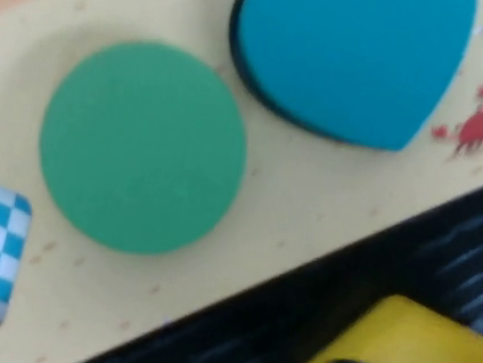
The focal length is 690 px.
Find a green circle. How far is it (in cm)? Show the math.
Location: (144, 139)
Opposite edges: (97, 240), (189, 54)
Apparent size = √((189 - 97)² + (240 - 54)²) = 208 px
True size ≈ 3.3 cm
Depth = focal length × true size / apparent size = 690 × 3.3 / 208 = 10.9 cm
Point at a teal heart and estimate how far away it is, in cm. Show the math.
Location: (351, 43)
Opposite edges: (234, 53), (463, 53)
Apparent size = 463 - 234 = 229 px
True size ≈ 3.5 cm
Depth = focal length × true size / apparent size = 690 × 3.5 / 229 = 10.5 cm
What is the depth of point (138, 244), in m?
0.113
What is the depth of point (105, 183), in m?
0.111
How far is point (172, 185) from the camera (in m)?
0.111
